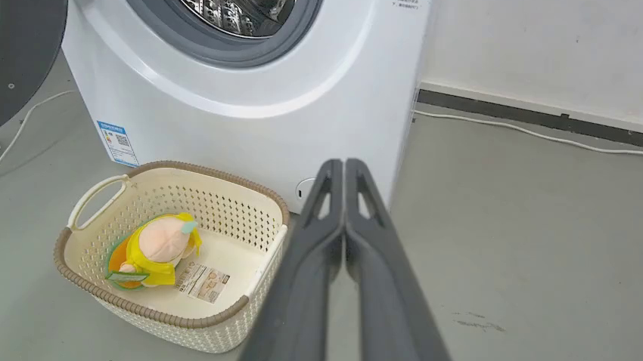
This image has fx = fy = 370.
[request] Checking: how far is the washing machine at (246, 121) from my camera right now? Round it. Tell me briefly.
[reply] The washing machine at (246, 121) sits about 60 cm away.
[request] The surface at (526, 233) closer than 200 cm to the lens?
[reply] Yes
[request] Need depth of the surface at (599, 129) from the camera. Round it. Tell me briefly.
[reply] The depth is 93 cm.
